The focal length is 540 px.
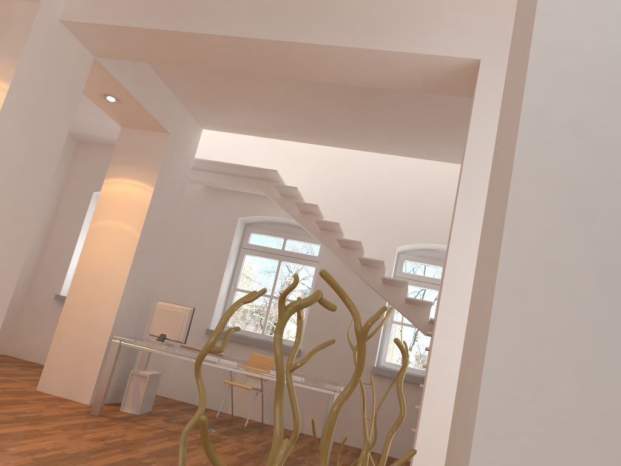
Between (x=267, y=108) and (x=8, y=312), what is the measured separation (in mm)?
4994

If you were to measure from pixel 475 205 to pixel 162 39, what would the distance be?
2.62 m

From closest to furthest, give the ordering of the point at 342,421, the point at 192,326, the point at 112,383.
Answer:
1. the point at 112,383
2. the point at 342,421
3. the point at 192,326

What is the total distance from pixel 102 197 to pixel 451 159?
155 inches

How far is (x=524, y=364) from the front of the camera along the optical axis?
66 cm

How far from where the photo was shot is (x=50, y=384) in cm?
554

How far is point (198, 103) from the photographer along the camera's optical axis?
19.9 ft

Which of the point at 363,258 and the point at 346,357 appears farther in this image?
the point at 346,357

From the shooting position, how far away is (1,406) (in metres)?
4.46

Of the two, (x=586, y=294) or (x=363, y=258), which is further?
(x=363, y=258)

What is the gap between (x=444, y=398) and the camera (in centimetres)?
294

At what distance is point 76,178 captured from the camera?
840 cm

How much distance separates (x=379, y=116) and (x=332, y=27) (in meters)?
1.81

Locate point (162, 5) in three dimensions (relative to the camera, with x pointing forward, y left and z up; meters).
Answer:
(3.99, 1.10, 1.69)

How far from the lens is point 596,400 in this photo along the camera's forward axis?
2.07ft

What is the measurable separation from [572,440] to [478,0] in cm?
345

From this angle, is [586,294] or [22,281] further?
[22,281]

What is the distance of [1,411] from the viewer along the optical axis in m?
4.27

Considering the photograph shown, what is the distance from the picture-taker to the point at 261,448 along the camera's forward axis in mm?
5195

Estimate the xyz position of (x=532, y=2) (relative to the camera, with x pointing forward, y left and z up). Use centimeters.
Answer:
(84, -35, 36)

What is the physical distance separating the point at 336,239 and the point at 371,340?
1.57m

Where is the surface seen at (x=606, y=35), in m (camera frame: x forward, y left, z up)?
(0.75, -0.41, 0.27)

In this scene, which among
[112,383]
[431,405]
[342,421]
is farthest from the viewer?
[342,421]
